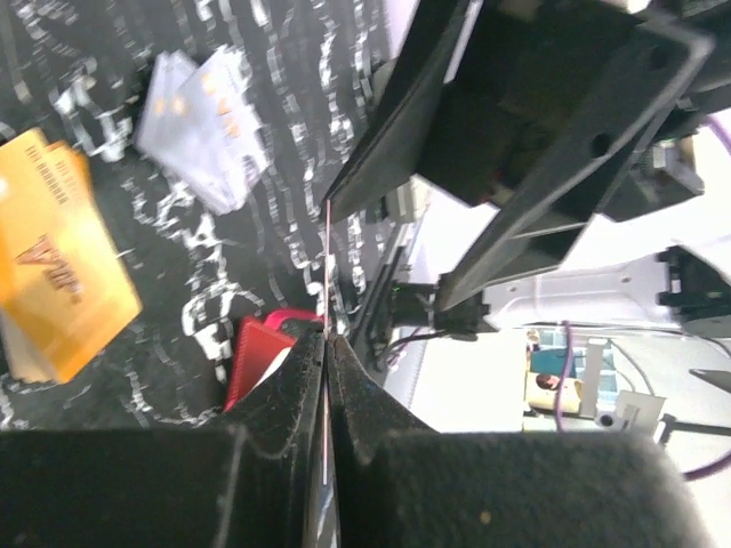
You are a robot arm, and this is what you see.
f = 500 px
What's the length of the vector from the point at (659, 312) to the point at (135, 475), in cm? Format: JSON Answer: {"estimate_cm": 57.2}
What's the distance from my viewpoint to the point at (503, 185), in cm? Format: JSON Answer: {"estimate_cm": 24.8}
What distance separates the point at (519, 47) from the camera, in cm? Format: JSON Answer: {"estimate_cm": 21.6}
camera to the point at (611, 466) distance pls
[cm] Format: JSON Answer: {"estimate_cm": 3.3}
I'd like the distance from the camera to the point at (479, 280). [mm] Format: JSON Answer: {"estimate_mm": 198}
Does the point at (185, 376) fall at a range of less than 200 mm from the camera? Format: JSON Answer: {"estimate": false}
